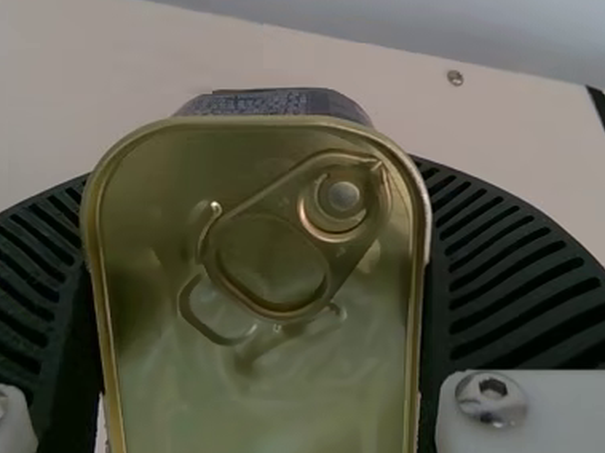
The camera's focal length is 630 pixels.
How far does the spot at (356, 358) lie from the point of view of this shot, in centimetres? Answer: 10.7
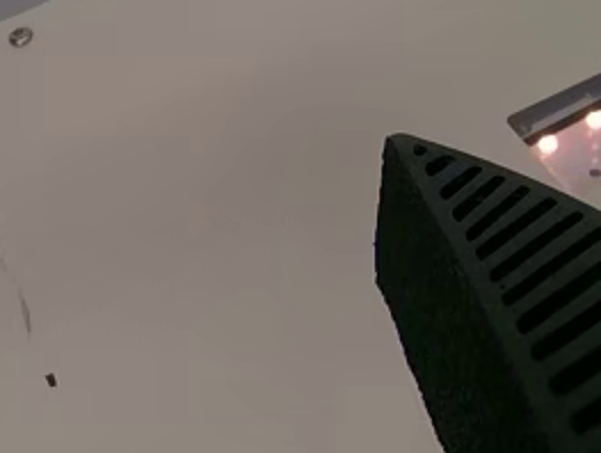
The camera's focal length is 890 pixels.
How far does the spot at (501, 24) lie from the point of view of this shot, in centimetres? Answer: 44.8
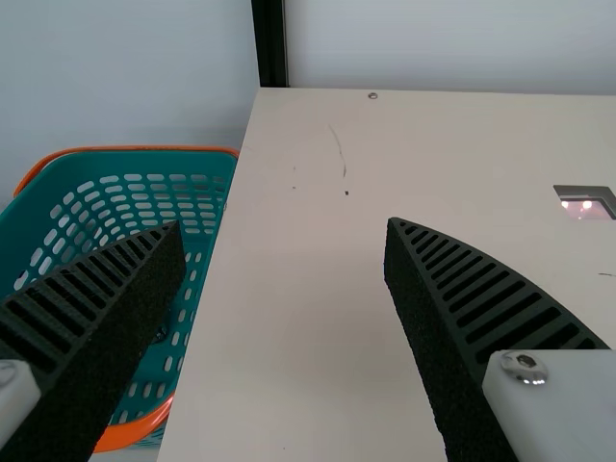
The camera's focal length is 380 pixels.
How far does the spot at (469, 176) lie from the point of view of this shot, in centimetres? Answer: 42.7
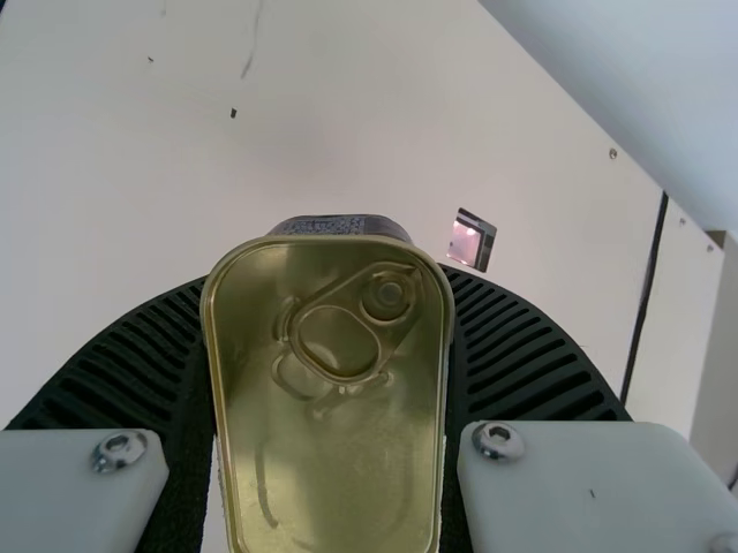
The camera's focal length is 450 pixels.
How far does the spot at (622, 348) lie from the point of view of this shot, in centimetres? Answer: 65.3
